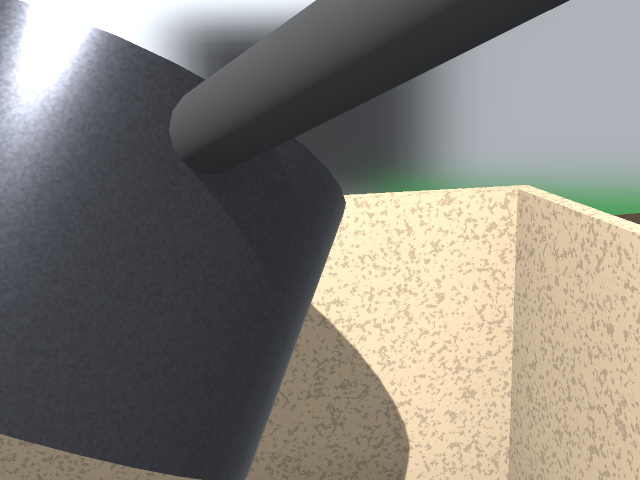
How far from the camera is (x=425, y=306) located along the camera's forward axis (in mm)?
365

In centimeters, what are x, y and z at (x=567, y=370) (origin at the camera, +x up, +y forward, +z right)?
(-5.8, 31.6, 10.9)

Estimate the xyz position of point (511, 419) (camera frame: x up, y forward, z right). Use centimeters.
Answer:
(-9.6, 38.5, 10.3)

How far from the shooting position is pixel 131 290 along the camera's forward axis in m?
0.17

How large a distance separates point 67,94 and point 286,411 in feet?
0.78

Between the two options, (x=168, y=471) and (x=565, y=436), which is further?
(x=565, y=436)

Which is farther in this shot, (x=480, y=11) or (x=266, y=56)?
(x=266, y=56)

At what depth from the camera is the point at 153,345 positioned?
17.4cm

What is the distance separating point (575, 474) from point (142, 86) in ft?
0.83

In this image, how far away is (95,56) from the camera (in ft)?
0.56

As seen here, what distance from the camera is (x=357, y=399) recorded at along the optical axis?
1.217 ft

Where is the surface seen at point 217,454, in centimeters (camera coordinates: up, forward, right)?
(-5.9, 19.5, -2.8)

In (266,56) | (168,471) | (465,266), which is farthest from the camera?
(465,266)

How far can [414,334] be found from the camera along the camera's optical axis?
36.7cm

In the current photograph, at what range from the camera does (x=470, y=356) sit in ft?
1.23

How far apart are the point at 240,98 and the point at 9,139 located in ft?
0.19

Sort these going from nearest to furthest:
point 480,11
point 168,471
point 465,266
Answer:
point 480,11 < point 168,471 < point 465,266

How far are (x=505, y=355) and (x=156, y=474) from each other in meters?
0.19

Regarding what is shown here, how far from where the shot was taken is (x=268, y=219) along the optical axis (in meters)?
0.20

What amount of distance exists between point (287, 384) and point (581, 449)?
0.14 metres

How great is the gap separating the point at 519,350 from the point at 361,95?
0.868ft

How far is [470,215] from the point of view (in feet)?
1.17

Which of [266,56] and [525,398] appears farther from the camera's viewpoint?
[525,398]
